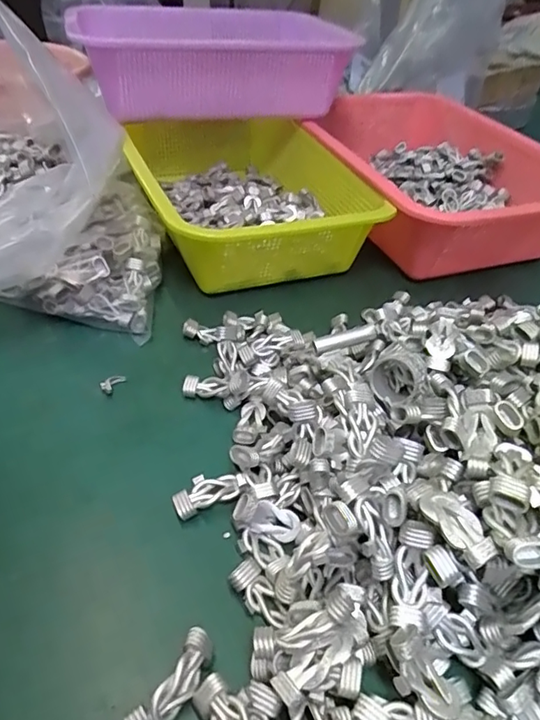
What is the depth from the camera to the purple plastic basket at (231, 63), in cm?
56.4
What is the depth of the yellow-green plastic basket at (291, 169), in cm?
50.5
